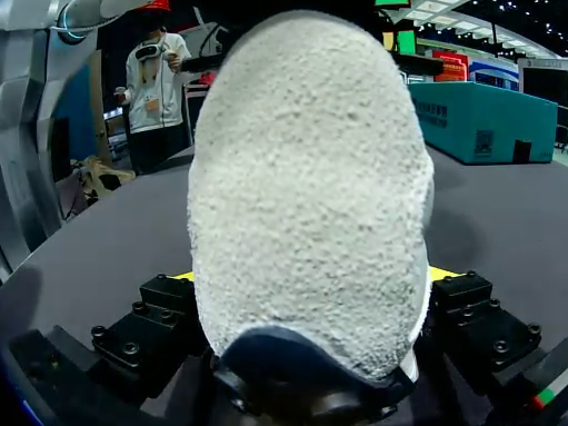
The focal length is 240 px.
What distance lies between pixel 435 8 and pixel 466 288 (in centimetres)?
772.5

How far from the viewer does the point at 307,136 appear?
48 mm

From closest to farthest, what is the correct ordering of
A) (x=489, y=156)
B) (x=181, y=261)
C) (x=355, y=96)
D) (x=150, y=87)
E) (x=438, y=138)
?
1. (x=355, y=96)
2. (x=181, y=261)
3. (x=489, y=156)
4. (x=438, y=138)
5. (x=150, y=87)

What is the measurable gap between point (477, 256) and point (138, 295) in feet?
0.816

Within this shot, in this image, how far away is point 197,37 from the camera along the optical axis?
359.1cm

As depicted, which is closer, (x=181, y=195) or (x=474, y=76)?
(x=181, y=195)

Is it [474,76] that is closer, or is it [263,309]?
[263,309]

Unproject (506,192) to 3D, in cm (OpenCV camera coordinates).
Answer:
(27.9, -1.4, 19.9)

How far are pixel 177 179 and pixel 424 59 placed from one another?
381mm

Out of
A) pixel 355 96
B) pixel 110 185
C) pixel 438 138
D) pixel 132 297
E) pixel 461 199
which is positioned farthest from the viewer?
pixel 110 185

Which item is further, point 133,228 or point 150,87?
point 150,87

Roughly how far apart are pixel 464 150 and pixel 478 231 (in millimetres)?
230

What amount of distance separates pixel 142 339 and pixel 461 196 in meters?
0.298

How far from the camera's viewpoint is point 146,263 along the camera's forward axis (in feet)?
0.571

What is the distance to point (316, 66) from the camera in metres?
0.047

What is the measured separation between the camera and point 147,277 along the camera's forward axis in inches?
6.21

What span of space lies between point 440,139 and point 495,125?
12.6 centimetres

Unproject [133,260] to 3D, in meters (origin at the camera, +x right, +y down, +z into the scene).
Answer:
(-0.134, 0.046, 0.176)

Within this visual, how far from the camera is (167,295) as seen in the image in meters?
0.076

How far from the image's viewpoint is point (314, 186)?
48 millimetres

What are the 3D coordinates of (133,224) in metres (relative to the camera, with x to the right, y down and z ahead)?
(-0.177, 0.019, 0.237)

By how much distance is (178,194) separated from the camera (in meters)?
0.308

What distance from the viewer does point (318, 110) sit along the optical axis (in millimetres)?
47
